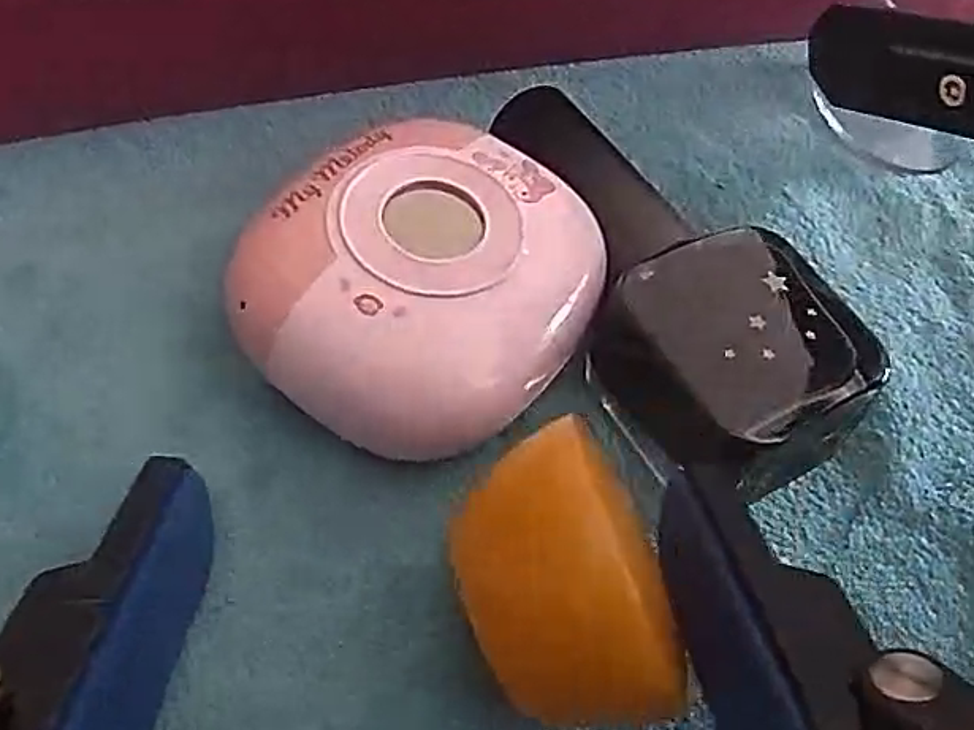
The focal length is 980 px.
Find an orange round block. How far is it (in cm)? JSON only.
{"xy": [556, 562], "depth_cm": 10.3}
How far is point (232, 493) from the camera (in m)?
0.12
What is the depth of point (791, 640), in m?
0.08
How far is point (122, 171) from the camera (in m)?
0.16
